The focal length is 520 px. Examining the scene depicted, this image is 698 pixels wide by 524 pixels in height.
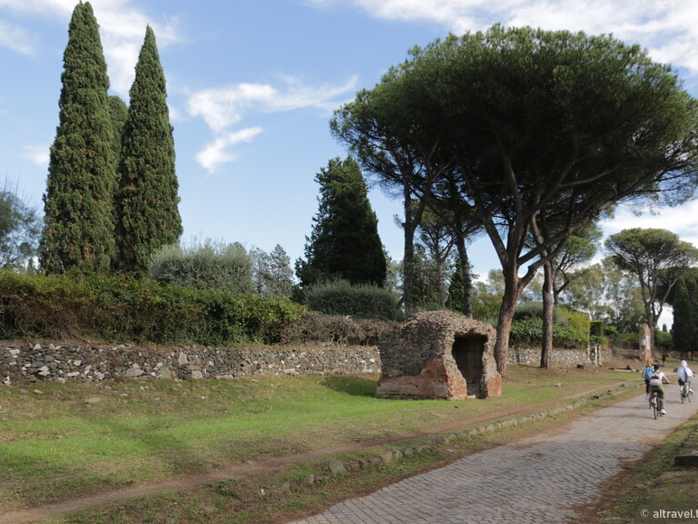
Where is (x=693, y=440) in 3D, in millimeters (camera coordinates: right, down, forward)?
(7116, 3680, 10576)

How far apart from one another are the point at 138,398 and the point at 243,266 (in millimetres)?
9862

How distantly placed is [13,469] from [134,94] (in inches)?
875

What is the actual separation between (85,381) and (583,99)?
2000cm

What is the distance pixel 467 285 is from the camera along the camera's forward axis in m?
30.0

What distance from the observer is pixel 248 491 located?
702 cm

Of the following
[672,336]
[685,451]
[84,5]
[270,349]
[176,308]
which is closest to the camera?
[685,451]

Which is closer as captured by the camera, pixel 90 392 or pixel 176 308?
pixel 90 392

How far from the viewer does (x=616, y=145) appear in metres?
23.0

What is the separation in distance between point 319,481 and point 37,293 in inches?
365

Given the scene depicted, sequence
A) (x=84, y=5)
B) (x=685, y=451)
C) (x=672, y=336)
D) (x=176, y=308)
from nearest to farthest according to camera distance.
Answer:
(x=685, y=451), (x=176, y=308), (x=84, y=5), (x=672, y=336)

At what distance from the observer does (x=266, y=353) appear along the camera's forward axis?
1930 centimetres

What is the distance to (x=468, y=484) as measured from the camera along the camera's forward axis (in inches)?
313

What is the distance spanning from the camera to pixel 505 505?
6708 mm

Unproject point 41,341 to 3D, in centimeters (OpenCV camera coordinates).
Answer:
(-753, 194, 1315)

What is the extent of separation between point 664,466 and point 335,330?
16.0 metres

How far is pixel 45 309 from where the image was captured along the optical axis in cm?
1335

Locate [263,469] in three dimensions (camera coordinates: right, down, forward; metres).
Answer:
(-1.29, 3.13, 7.97)

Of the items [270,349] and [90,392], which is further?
[270,349]

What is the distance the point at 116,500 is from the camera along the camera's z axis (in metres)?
6.30

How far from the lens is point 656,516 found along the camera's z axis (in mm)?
5737

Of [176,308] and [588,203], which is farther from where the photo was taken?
[588,203]

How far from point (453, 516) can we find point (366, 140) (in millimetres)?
25272
